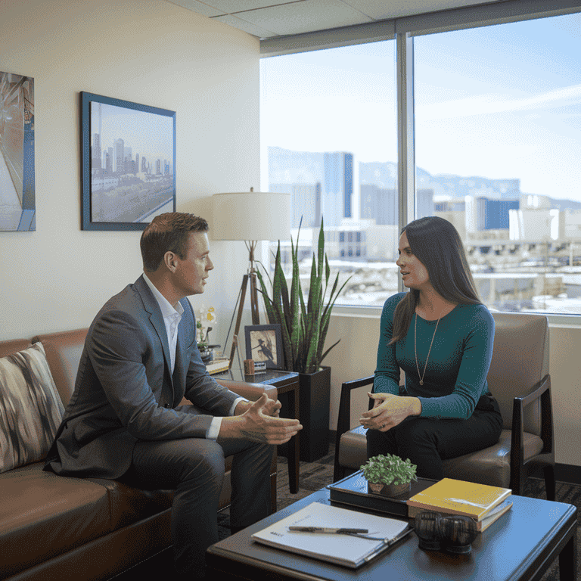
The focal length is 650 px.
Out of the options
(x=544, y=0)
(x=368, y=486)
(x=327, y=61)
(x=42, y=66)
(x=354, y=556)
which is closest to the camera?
(x=354, y=556)

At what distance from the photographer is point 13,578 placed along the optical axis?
188cm

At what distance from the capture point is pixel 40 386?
8.20 ft

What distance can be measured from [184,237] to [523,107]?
2.33m

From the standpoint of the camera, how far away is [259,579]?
1.58 metres

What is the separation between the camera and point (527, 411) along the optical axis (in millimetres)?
2881

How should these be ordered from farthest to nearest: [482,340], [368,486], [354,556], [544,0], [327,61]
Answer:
[327,61], [544,0], [482,340], [368,486], [354,556]

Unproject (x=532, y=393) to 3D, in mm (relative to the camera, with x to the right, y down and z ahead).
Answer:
(1010, 430, 2693)

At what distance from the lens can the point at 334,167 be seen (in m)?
4.37

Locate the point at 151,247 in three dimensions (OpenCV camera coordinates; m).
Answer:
(-0.52, -0.16, 2.43)

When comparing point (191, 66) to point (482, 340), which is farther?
point (191, 66)

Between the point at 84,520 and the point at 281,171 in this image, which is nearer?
the point at 84,520

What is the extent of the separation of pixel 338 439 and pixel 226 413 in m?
0.54

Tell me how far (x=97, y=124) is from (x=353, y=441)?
1.97 meters

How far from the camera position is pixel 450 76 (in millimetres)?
3908

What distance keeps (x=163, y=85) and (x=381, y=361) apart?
2026 mm

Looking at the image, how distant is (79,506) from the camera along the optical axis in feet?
6.73

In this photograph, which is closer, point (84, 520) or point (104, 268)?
point (84, 520)

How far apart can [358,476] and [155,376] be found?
803mm

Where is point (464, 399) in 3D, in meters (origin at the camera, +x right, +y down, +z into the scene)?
(0.66, 0.41, 2.46)

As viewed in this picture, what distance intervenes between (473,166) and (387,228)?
65 centimetres

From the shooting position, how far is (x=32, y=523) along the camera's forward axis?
1925 mm

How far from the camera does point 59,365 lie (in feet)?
8.80
